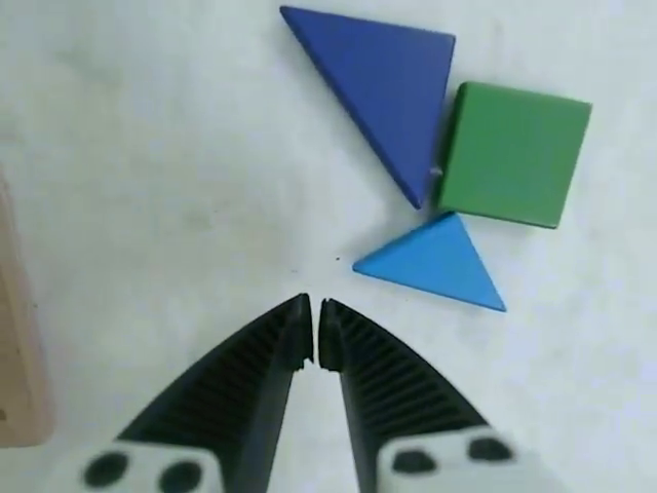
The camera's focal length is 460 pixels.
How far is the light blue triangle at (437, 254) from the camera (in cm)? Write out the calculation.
Actual size ~ 2.4 cm
Endpoints: (427, 292), (449, 214)
Size in pixels = sqrt((449 - 427)**2 + (292 - 214)**2) = 81 px
Depth = focal length * actual size / size in pixels = 460 * 2.4 / 81 = 13.6 cm
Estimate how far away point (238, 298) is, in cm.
14.8
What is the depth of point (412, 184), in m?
0.134
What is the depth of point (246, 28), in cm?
13.2
